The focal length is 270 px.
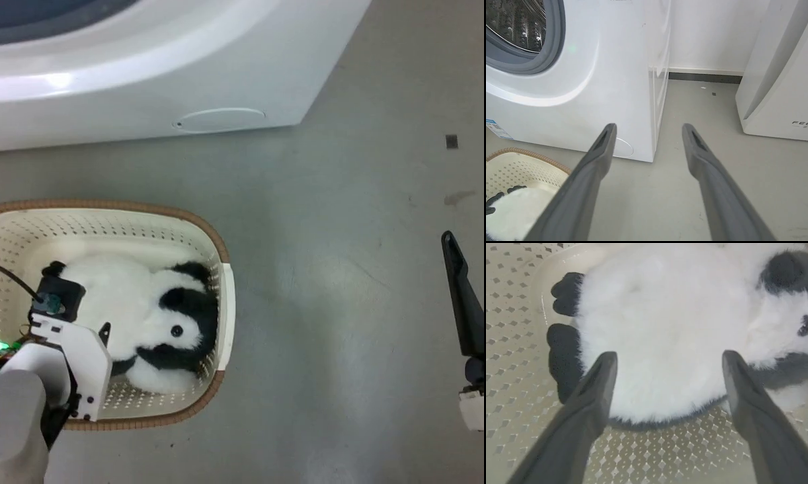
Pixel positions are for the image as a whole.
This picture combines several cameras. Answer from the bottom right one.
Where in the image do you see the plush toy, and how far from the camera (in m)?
[666,312], 0.169 m

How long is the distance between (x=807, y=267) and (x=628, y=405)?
0.15 meters

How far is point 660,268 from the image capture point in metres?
0.17

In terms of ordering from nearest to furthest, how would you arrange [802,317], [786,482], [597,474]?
1. [786,482]
2. [802,317]
3. [597,474]

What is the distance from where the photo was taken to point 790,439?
0.206ft

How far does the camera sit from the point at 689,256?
16.9cm

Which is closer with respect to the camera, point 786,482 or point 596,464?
point 786,482

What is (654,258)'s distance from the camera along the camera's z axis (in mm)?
170

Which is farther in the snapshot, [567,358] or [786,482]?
[567,358]

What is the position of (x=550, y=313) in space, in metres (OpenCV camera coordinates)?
(-0.102, -0.052, 0.288)

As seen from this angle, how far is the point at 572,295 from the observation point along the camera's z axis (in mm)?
197

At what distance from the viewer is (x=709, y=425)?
247 millimetres

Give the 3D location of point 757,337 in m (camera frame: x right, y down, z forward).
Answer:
(0.073, -0.017, 0.169)

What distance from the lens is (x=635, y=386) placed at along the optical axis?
0.18 metres

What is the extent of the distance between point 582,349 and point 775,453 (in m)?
0.15

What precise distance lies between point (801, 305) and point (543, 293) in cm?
24.5

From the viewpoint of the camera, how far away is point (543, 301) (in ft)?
0.94

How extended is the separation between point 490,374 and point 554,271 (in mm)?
128
